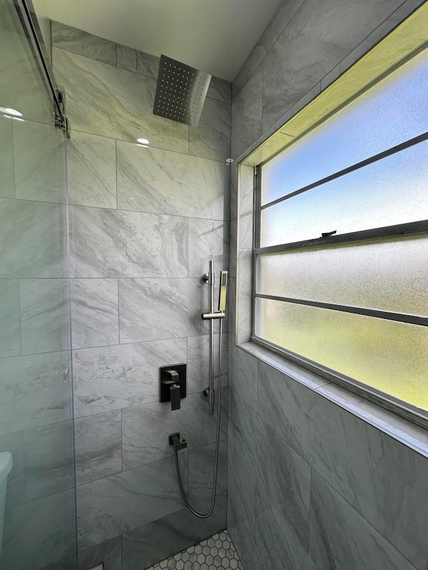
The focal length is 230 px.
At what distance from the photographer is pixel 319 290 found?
3.13 ft

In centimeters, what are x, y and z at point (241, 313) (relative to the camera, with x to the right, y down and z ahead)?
(16, 17, 134)

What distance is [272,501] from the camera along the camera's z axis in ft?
3.30

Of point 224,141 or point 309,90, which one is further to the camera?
point 224,141

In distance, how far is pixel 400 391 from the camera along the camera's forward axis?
667mm

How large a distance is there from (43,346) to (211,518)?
148 cm

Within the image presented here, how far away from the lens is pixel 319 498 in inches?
30.0

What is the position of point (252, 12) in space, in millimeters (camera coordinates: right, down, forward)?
(171, -1213, 1008)

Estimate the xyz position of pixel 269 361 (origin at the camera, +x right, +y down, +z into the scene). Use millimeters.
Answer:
(261, 356, 1059)

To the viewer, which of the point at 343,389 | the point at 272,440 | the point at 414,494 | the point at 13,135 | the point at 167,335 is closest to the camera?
the point at 414,494

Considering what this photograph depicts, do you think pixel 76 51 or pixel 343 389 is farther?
pixel 76 51

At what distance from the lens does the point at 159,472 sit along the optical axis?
4.10 ft

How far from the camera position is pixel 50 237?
0.89 metres

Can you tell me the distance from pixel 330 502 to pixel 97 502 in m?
1.11

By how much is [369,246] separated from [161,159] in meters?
1.06

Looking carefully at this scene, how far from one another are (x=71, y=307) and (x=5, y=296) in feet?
1.64

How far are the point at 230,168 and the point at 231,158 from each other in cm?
6

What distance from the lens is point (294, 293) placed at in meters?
1.09

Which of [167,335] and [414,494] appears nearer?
[414,494]

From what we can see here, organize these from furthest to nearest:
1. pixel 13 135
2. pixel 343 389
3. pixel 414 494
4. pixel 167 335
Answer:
pixel 167 335
pixel 343 389
pixel 13 135
pixel 414 494

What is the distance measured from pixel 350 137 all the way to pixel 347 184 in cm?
17

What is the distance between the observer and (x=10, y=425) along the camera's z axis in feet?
2.01

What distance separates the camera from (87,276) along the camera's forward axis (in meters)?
1.09
